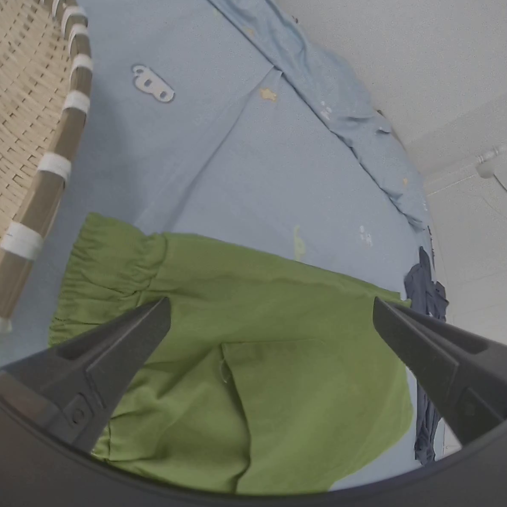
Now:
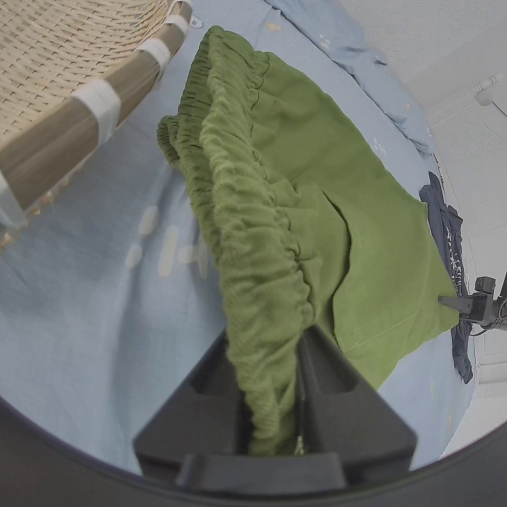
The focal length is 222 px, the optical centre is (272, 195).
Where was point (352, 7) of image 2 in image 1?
[365, 66]
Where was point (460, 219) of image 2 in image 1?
[446, 302]
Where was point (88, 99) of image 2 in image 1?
moved
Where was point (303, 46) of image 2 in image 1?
[299, 117]
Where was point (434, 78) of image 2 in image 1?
[437, 143]
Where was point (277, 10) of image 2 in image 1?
[278, 72]
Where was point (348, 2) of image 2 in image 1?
[361, 60]
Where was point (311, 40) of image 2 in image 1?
[311, 107]
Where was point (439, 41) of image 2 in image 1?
[446, 107]
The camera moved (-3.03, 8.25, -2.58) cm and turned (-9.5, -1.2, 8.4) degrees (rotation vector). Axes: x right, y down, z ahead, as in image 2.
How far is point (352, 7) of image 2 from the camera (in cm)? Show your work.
In image 1: (365, 66)
Lens distortion: too large to triangulate
Depth ≈ 109.1 cm
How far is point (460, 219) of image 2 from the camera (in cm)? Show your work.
In image 1: (446, 302)
Lens distortion: too large to triangulate
Depth ≈ 64.0 cm
